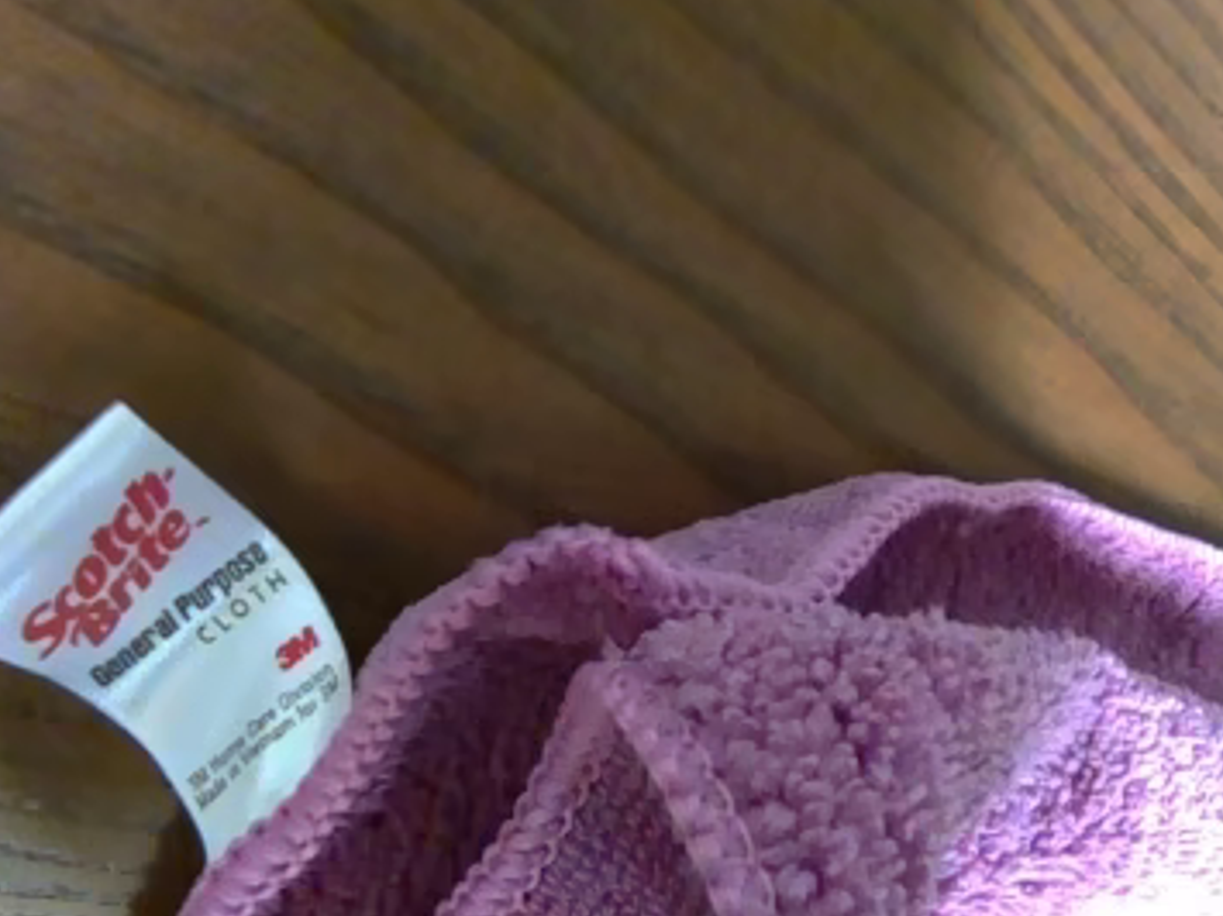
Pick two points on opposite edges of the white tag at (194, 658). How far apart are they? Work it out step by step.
Actual span ~ 3.2 cm
Opposite edges: (7, 500), (312, 758)
Apparent span = sqrt((312 - 7)**2 + (758 - 500)**2) = 399 px
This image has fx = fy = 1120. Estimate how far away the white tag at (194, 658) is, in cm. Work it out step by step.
Distance = focal length * actual span / apparent span = 1120 * 3.2 / 399 = 9.0 cm
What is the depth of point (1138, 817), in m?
0.143
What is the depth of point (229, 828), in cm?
9.9
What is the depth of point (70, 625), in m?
0.093
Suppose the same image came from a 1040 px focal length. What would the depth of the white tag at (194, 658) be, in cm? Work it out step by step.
Distance = focal length * actual span / apparent span = 1040 * 3.2 / 399 = 8.3 cm
